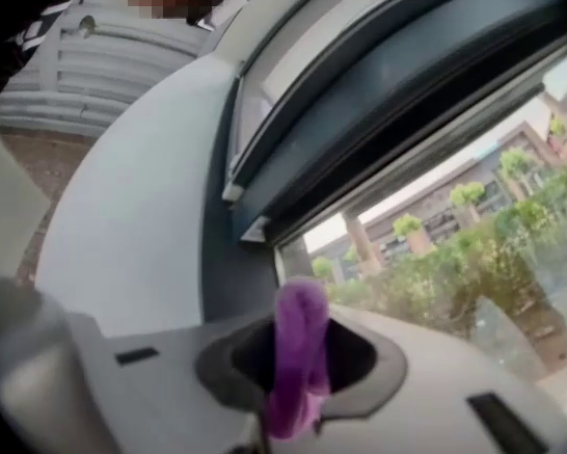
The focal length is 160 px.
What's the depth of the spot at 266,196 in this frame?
About 16 cm.
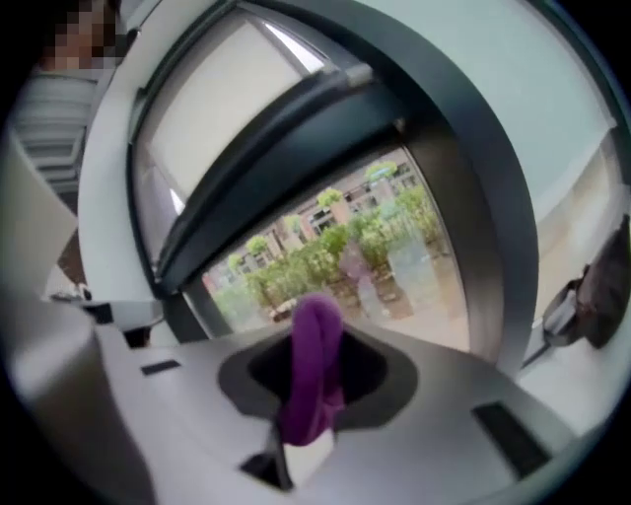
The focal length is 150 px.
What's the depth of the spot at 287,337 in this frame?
About 8 cm.
